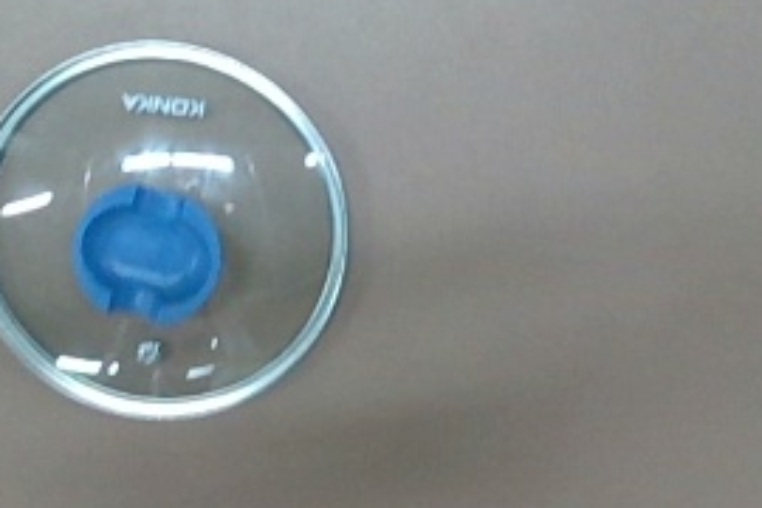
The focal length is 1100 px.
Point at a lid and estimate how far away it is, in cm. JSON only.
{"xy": [156, 210], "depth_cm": 45.9}
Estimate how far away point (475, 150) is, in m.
0.50
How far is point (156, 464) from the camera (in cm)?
53.4
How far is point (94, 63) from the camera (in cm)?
48.5
